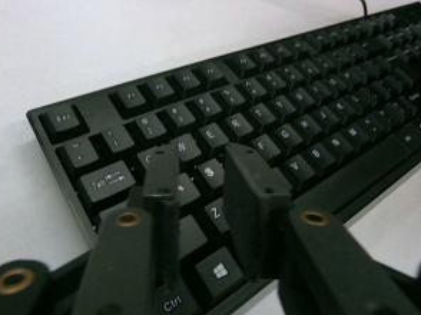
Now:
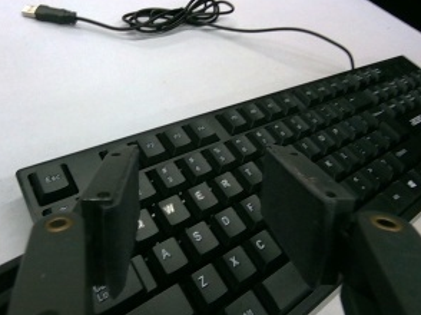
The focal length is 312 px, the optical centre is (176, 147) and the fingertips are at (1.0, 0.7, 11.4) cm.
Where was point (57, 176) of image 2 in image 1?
[68, 116]
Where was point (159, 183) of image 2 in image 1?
[170, 123]
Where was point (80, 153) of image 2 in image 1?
[89, 96]
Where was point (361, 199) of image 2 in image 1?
[371, 142]
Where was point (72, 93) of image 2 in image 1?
[77, 41]
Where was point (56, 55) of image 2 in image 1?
[59, 4]
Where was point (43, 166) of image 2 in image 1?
[53, 107]
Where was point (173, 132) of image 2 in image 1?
[182, 75]
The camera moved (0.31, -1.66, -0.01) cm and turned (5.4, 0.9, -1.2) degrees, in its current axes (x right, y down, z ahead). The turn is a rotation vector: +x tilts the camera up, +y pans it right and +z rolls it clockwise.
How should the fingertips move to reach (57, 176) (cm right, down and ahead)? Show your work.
Same point in image 1: (68, 116)
Lens distortion: small
Corrected for the turn = (68, 116) rotated by (-5.4, -0.9, 1.2) degrees = (63, 143)
Disparity in y = 143 − 176 = -33 px
Pixels from centre = 143 − 147 = -4 px
Depth = (focal length × move down − pixels from centre × move ahead) ÷ disparity = (312 × (-1.66) − (-4) × (-0.01)) ÷ (-33) = (-517.92 − 0.04) ÷ (-33) = -517.96 ÷ (-33) = 15.7 cm
Right of the camera = (x − centre x) × depth ÷ focal length = (57 − 176) × 15.7 ÷ 312 = -6.0 cm
Down from the camera = (y − centre y) × depth ÷ focal length = (176 − 147) × 15.7 ÷ 312 = 1.5 cm
Offset = (right, down, depth) − fingertips = (-6.0, 1.5, 15.7) − (1.0, 0.7, 11.4) = (-7.0, 0.8, 4.3) cm
Is that point where the fingertips would close? no
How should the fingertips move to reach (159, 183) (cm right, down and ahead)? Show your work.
Same point in image 1: (170, 123)
Lens distortion: small
Corrected for the turn = (170, 123) rotated by (-5.4, -0.9, 1.2) degrees = (165, 152)
Disparity in y = 152 − 183 = -31 px
Pixels from centre = 152 − 147 = 5 px
Depth = (focal length × move down − pixels from centre × move ahead) ÷ disparity = (312 × (-1.66) − 5 × (-0.01)) ÷ (-31) = (-517.92 − (-0.05)) ÷ (-31) = -517.87 ÷ (-31) = 16.7 cm
Right of the camera = (x − centre x) × depth ÷ focal length = (159 − 176) × 16.7 ÷ 312 = -0.9 cm
Down from the camera = (y − centre y) × depth ÷ focal length = (183 − 147) × 16.7 ÷ 312 = 1.9 cm
Offset = (right, down, depth) − fingertips = (-0.9, 1.9, 16.7) − (1.0, 0.7, 11.4) = (-1.9, 1.2, 5.3) cm
Is that point where the fingertips would close? no
